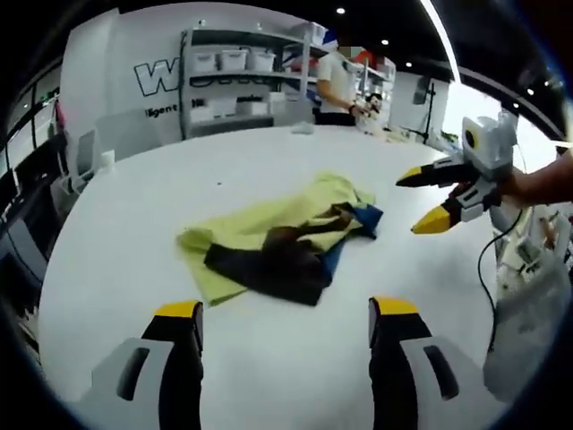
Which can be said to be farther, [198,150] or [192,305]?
[198,150]

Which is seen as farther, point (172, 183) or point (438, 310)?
point (172, 183)

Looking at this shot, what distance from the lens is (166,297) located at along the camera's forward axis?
17.2 centimetres

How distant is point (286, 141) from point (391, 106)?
16.055 ft

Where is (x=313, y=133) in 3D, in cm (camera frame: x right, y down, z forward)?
(12.7, -43.7, 94.9)

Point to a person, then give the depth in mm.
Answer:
(338, 85), 1236 mm

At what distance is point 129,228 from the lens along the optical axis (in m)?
0.26

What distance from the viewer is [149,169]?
484mm

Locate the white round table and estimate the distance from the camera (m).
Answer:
[134, 269], 0.193 m

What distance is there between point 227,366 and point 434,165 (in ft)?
1.18

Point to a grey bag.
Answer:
[528, 313]

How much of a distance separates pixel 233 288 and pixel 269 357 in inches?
3.43

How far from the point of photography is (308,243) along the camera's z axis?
23.1cm

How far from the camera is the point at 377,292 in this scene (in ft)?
0.67

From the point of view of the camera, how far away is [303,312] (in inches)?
7.22

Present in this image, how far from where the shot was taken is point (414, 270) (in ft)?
0.76

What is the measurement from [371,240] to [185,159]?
587 mm

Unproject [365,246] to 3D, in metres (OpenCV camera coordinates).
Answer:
(0.115, 0.049, 0.272)

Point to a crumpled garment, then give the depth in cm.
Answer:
[277, 237], 21.8 cm

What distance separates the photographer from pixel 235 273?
20.5 cm

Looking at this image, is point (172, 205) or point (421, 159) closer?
point (172, 205)
